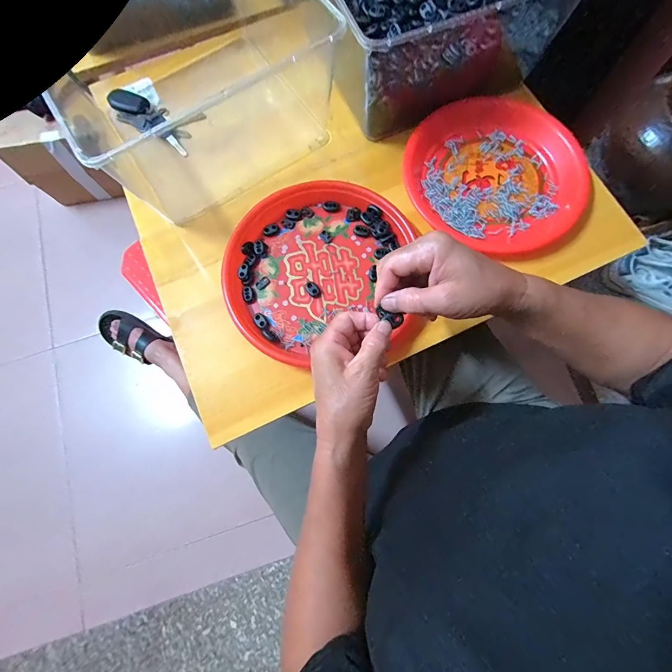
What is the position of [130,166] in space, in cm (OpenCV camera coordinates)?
(-29.7, -24.5, 48.4)

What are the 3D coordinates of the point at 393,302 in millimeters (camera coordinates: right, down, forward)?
(49, -29, 286)

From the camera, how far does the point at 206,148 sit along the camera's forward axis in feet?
1.59

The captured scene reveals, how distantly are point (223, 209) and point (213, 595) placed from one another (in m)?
0.84

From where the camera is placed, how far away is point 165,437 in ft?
2.78

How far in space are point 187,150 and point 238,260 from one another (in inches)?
8.16

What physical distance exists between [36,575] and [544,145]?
170.1 cm

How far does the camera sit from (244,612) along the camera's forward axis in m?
0.76

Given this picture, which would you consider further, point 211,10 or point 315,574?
point 211,10

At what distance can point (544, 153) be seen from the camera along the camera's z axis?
0.46 m

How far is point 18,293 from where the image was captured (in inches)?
75.28

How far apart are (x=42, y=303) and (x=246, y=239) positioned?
7.561 feet

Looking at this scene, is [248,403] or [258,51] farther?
[258,51]

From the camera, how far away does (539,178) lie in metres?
0.45

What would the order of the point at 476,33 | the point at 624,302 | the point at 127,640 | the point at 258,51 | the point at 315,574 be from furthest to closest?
the point at 127,640
the point at 258,51
the point at 476,33
the point at 624,302
the point at 315,574

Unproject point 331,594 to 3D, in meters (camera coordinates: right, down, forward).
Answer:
(-0.003, 0.199, 0.258)

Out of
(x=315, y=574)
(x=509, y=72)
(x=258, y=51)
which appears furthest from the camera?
(x=258, y=51)

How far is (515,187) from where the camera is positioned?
0.45m

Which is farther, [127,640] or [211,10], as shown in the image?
[127,640]

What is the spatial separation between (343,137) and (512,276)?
34.4cm

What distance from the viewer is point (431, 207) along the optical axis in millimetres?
441

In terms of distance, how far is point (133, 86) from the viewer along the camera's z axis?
0.52 m

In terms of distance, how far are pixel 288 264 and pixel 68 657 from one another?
1040mm
